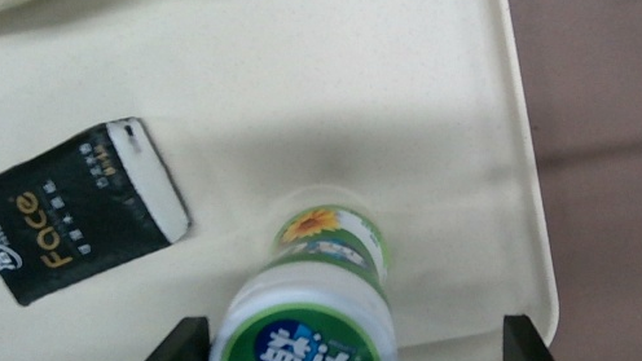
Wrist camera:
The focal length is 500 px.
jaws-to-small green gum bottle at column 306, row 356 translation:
left: 0.01 m, down: 0.00 m, back: 0.02 m
